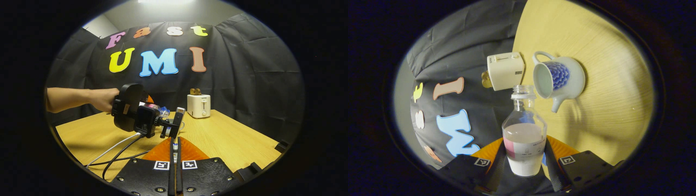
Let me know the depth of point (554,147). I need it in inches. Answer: 3.8 inches.
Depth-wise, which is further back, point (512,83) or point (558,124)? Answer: Point (512,83).
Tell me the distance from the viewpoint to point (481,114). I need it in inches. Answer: 18.9 inches.
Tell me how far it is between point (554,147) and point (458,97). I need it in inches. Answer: 24.0 inches.
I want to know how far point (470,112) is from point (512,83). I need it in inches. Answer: 13.0 inches.
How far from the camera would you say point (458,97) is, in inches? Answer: 18.7 inches.
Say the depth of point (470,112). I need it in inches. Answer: 18.4 inches.
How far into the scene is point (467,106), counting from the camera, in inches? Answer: 18.5 inches.
